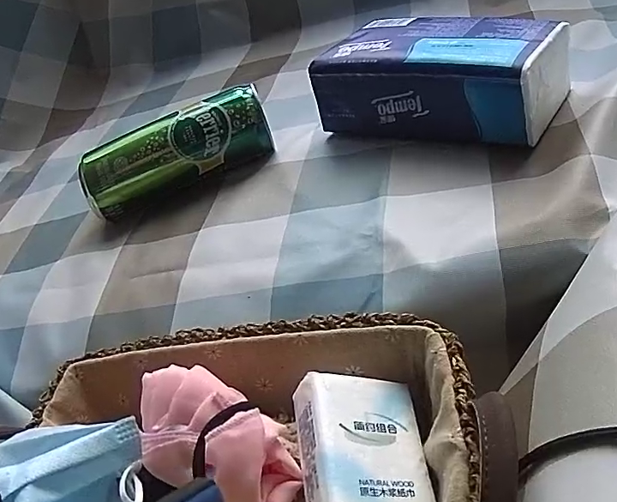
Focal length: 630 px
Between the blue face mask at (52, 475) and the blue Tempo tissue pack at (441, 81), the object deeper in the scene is the blue Tempo tissue pack.
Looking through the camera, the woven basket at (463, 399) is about 25.8 centimeters away.
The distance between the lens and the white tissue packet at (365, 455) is 26.2 centimeters.
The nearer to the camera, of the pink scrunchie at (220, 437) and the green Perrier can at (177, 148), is the pink scrunchie.
